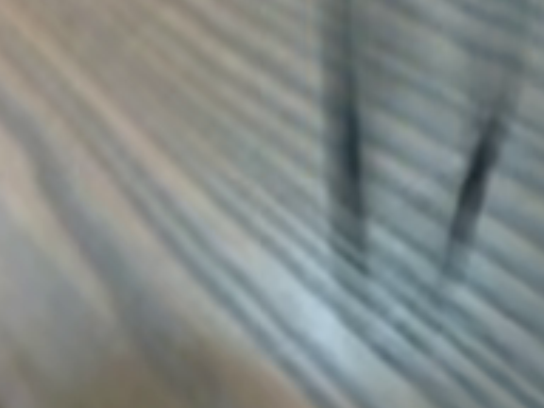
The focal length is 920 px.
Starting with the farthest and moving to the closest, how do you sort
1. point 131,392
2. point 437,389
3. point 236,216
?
point 131,392, point 236,216, point 437,389

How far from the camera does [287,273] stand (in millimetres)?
232

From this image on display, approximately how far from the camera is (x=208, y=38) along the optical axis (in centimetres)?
25.8

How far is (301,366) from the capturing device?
0.228 metres

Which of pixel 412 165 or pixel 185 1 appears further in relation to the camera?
pixel 185 1

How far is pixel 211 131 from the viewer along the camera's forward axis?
0.841ft

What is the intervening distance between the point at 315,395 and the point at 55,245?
128 mm

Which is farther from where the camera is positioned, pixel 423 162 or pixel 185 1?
pixel 185 1

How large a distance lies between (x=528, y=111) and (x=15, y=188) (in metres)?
0.214

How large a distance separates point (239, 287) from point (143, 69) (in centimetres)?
7.7

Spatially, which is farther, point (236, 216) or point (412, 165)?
point (236, 216)

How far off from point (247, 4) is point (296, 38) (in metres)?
0.022

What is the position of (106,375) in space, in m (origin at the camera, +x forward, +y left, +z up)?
(0.294, 0.048, -0.051)

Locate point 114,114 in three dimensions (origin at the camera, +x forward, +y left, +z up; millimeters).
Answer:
(292, 47, 28)

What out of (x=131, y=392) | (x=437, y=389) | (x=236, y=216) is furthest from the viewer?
(x=131, y=392)

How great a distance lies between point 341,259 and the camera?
8.57 inches

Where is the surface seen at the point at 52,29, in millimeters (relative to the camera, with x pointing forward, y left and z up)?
(323, 72, 59)

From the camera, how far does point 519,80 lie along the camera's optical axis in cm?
17.9

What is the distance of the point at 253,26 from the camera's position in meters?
0.243

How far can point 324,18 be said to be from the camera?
0.730 feet

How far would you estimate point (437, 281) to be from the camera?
0.642ft

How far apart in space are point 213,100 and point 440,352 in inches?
3.91

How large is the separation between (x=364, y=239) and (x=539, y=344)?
0.051m
